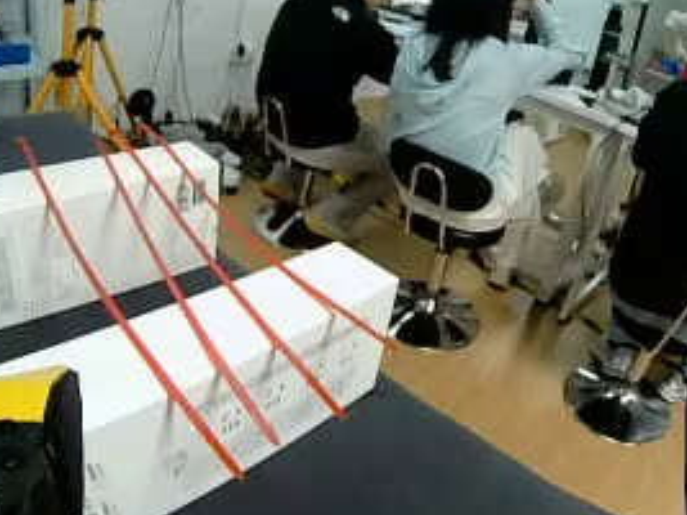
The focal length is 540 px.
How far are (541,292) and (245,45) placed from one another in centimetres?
208.7

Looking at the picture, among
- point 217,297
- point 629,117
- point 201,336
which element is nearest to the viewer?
point 201,336

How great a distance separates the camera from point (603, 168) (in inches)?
65.71

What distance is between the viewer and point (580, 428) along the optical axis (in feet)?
4.75

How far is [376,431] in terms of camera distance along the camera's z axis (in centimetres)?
39.4

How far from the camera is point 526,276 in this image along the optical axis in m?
2.14

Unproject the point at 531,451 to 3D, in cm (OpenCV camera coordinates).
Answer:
(49.3, 55.3, 136.4)

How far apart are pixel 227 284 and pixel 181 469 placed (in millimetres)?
120

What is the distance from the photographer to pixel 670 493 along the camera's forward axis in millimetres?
1217

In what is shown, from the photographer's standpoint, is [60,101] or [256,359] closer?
[256,359]

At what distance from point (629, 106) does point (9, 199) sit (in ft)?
5.65

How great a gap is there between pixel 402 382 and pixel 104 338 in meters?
1.36

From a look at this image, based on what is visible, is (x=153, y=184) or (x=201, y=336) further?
(x=153, y=184)

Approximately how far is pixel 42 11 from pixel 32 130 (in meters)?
1.64

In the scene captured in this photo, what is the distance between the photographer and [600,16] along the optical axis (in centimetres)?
489.4

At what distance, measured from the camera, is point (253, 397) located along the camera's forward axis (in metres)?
0.31

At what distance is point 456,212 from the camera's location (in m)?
1.39

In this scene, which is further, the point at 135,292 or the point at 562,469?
the point at 562,469

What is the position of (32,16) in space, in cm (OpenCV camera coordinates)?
(-136.0, -93.9, 187.1)

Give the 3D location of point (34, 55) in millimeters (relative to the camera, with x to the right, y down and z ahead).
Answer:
(-1240, -723, 1783)

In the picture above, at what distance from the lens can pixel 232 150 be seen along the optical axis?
2.60 metres

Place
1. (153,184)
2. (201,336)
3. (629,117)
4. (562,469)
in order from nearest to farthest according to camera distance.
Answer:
(201,336), (153,184), (562,469), (629,117)

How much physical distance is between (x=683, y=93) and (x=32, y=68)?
2.03 meters
